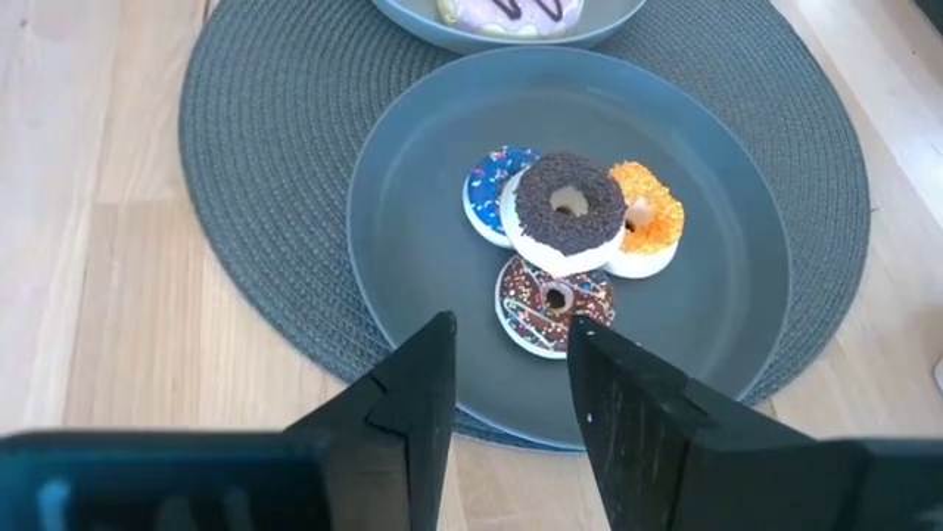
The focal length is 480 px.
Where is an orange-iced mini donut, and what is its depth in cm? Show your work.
Pixel: (643, 257)
Endpoints: (642, 277), (648, 169)
Size in pixels = sqrt((648 - 642)^2 + (277 - 169)^2) = 108 px
Actual size ≈ 4.8 cm
Distance = focal length * actual size / size in pixels = 480 * 4.8 / 108 = 21.3 cm
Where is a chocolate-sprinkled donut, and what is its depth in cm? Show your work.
Pixel: (538, 300)
Endpoints: (495, 299), (612, 321)
Size in pixels = sqrt((612 - 495)^2 + (321 - 299)^2) = 119 px
Actual size ≈ 4.8 cm
Distance = focal length * actual size / size in pixels = 480 * 4.8 / 119 = 19.4 cm
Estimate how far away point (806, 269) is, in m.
0.237
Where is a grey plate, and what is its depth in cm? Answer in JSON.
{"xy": [545, 98], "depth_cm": 25.7}
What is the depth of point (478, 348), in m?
0.198
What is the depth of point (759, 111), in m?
0.278
